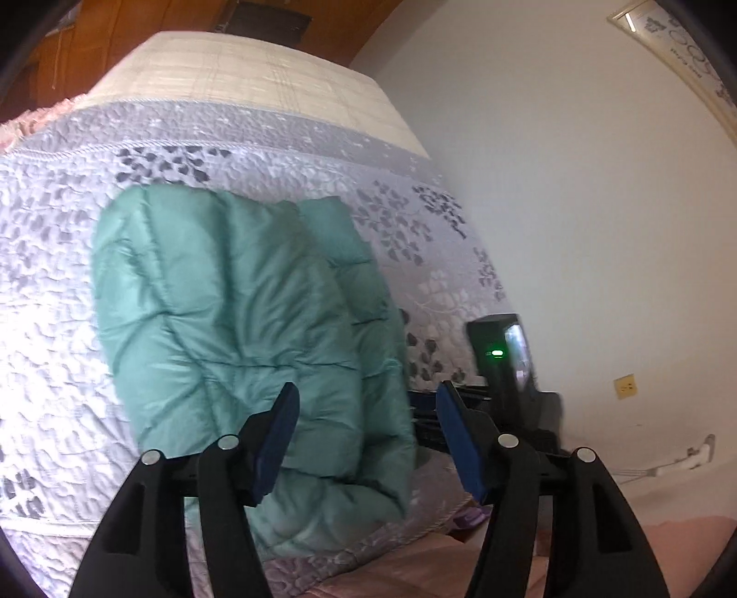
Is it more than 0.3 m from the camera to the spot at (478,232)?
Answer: yep
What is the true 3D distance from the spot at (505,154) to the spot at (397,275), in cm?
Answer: 76.1 cm
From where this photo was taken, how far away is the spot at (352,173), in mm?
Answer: 498 mm
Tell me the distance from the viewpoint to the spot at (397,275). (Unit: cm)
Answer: 44.6 cm
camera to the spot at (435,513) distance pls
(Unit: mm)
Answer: 297 mm
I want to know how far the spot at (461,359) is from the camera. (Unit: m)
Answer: 0.457 m
